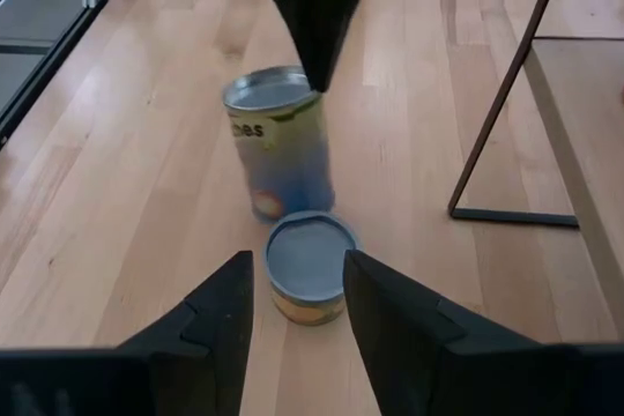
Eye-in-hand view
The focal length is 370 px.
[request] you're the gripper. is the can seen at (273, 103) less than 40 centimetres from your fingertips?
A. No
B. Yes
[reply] B. Yes
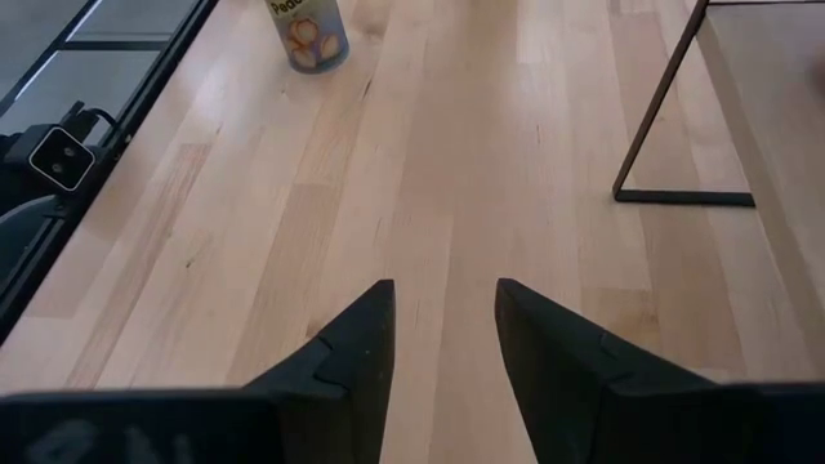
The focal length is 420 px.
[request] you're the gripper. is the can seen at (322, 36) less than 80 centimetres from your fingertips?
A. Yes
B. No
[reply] A. Yes
